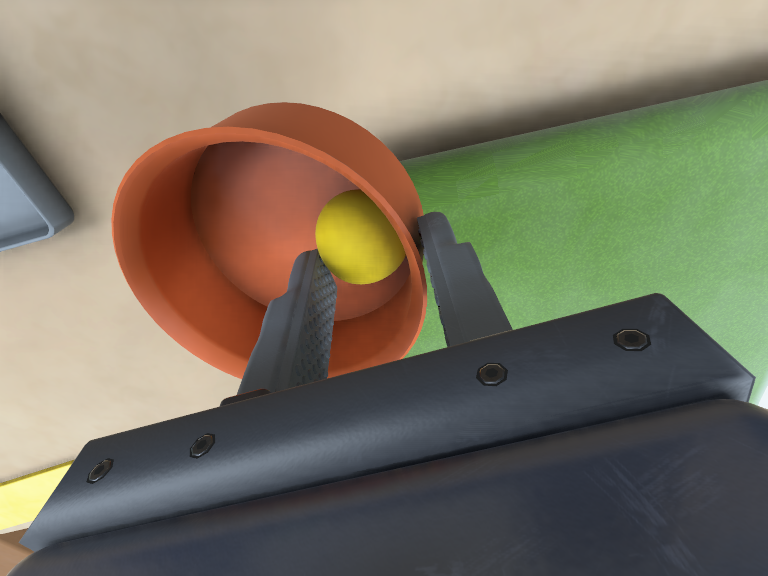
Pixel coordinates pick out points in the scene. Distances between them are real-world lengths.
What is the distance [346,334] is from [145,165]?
0.11 m

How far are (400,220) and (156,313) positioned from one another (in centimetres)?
11.1

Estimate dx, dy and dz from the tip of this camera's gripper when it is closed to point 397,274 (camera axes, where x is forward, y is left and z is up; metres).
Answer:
(0.029, -0.010, -0.007)

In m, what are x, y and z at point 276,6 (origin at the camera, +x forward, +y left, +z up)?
(0.247, 0.068, 0.177)

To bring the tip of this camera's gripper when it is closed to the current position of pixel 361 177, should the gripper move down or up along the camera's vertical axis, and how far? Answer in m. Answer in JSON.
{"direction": "up", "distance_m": 0.019}

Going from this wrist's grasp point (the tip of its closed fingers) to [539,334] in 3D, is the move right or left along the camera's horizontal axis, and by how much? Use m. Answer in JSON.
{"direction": "right", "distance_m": 0.029}

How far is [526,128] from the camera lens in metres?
0.29

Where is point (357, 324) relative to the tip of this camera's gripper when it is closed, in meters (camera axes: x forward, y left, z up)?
(0.043, 0.010, -0.032)

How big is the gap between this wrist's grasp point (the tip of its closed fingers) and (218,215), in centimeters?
7.7

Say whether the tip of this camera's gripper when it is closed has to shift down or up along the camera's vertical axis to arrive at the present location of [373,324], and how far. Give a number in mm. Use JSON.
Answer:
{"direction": "down", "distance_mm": 31}

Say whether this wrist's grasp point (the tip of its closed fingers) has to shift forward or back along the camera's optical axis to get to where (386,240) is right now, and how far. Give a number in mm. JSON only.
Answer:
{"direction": "back", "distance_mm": 20}

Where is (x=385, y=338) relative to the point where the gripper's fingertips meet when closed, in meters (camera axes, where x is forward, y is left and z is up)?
(0.014, -0.004, -0.035)

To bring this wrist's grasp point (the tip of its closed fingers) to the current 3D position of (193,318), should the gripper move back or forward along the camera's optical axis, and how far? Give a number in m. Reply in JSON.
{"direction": "forward", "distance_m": 0.019}

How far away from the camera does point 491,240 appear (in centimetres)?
28.2

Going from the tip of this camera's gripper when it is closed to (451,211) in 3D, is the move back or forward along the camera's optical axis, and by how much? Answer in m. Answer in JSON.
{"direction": "forward", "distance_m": 0.113}

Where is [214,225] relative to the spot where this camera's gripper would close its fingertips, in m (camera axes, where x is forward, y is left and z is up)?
(0.026, 0.075, 0.015)

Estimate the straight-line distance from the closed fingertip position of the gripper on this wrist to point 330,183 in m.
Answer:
0.04

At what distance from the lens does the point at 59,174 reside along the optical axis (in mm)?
299

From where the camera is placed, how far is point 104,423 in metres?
0.46

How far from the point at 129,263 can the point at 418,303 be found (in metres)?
0.11
